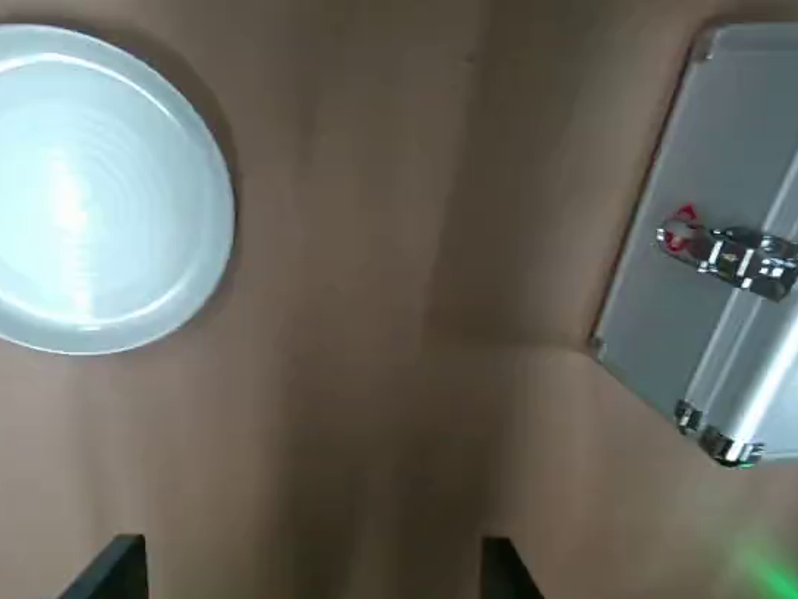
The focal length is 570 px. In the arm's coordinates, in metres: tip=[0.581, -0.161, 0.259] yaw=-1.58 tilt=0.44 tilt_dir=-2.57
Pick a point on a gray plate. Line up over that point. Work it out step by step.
Gray plate: at (55, 187)
Going straight down, the gripper lands at: (243, 260)
Error right in the image ≈ -0.105 m
Error up in the image ≈ 0.055 m
Image right, in the arm's axes = (cos(yaw), sin(yaw)) = (cos(-1.58), sin(-1.58)) = (-0.009, -1.000)
Image up, in the arm's axes = (-sin(yaw), cos(yaw)) = (1.000, -0.009)
Move = error right · image right + error up · image up = -0.105 · (-0.009, -1.000) + 0.055 · (1.000, -0.009) = (0.056, 0.105) m
Target = tip + move = (0.581, -0.161) + (0.056, 0.105) = (0.637, -0.056) m
Length of the move = √(0.056² + 0.105²) = 0.119 m
Lined up to begin with (within 0.02 m)? 0.119 ≥ 0.02, so no
